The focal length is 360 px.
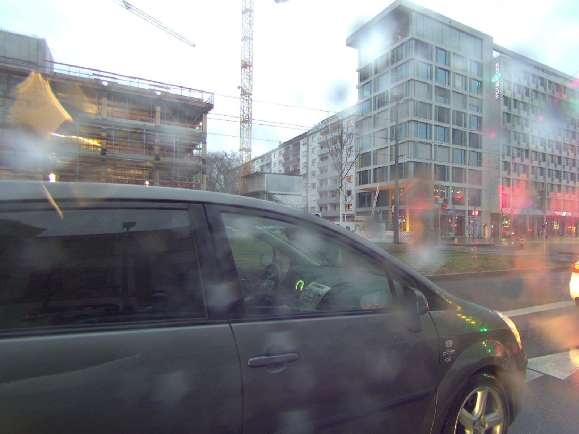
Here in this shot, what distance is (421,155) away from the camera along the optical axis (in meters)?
55.3

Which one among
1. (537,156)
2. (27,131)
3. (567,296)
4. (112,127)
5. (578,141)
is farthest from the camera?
(578,141)

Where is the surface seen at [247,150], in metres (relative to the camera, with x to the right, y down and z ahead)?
(-7.77, -11.96, 67.78)

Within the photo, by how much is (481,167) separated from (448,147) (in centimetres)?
924

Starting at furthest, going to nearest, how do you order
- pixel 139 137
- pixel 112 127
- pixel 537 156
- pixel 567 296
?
1. pixel 537 156
2. pixel 139 137
3. pixel 112 127
4. pixel 567 296

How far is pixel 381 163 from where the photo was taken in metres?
60.0

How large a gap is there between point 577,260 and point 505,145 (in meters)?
68.0

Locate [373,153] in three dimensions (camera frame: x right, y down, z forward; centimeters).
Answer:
(1482, -1080, 6187)

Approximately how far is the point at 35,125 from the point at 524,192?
245 ft

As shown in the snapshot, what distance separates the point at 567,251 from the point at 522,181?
71.7 metres

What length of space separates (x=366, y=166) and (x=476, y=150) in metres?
19.7

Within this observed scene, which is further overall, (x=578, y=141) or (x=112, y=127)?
(x=578, y=141)

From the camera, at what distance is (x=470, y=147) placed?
60371mm

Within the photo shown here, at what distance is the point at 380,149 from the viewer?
60.5m

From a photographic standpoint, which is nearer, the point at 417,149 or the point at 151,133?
the point at 151,133

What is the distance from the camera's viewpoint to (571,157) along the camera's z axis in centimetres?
7178

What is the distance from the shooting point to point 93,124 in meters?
42.0

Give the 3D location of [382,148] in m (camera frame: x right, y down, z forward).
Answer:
(15.84, -11.14, 59.61)

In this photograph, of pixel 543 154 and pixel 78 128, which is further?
pixel 543 154

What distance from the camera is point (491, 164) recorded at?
6161 centimetres

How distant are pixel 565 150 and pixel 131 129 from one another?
81152 millimetres

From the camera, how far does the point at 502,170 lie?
200 feet

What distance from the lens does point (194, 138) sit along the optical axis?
4768 centimetres
